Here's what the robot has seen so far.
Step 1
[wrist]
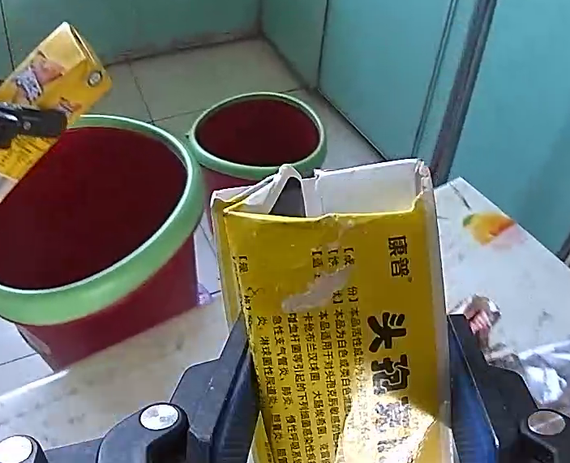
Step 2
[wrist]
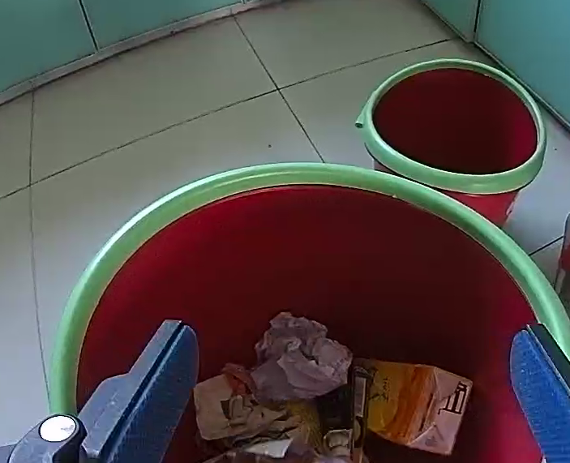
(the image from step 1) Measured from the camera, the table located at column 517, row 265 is 16.7 inches away.
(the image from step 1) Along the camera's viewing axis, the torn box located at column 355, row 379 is 3.7 inches out.
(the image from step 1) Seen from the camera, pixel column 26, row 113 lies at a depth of 11.0 inches.
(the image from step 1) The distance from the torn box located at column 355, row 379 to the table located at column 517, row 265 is 15.2 inches.
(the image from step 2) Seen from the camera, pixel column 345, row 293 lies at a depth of 13.5 inches.
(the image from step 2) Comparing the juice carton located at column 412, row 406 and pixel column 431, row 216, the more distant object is the juice carton located at column 412, row 406.
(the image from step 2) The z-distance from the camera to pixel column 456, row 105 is 27.7 inches.
